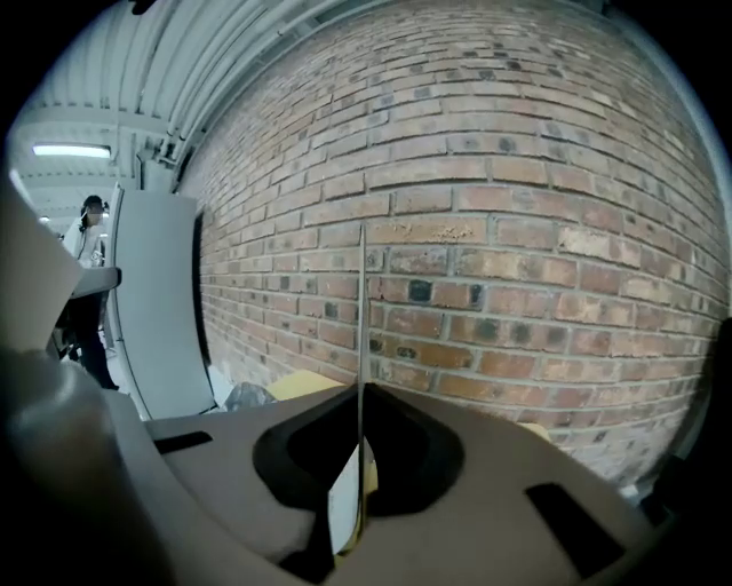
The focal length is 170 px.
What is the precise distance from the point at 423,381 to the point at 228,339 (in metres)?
0.925

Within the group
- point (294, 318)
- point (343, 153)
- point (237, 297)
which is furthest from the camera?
point (237, 297)

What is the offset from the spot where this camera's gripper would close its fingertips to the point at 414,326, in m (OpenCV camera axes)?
(0.103, 0.003, 0.222)

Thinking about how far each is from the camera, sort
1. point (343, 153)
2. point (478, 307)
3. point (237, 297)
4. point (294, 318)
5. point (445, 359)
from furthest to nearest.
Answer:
1. point (237, 297)
2. point (294, 318)
3. point (343, 153)
4. point (445, 359)
5. point (478, 307)

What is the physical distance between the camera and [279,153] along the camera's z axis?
0.453m

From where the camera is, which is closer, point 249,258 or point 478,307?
point 478,307

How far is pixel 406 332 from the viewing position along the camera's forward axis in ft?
1.104

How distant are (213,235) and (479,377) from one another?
1.264m

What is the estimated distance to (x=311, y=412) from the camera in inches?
2.60

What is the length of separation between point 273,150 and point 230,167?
43.6cm

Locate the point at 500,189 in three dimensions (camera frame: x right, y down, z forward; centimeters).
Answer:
(23.7, -19.2, 22.8)

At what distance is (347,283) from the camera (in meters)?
0.385

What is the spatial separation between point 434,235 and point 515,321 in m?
0.212

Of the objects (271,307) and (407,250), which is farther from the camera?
(271,307)

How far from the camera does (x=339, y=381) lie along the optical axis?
426mm

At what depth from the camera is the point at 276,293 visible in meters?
0.504

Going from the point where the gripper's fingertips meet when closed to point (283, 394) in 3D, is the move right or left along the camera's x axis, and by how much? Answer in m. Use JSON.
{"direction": "left", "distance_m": 0.185}

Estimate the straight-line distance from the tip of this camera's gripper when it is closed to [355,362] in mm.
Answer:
310

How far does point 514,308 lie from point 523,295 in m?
0.027

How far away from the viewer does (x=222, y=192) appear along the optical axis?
675mm

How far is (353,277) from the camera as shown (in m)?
0.376

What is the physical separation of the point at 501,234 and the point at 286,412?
0.358 meters

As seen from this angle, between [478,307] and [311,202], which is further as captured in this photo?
[311,202]

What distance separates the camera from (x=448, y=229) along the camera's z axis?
0.918ft

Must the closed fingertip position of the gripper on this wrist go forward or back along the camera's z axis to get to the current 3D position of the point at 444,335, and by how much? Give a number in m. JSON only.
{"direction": "forward", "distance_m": 0.198}

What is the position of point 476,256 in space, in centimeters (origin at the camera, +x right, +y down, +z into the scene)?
(19.2, -7.2, 26.6)

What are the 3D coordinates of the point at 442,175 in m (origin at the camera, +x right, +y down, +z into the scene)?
(0.143, -0.231, 0.269)
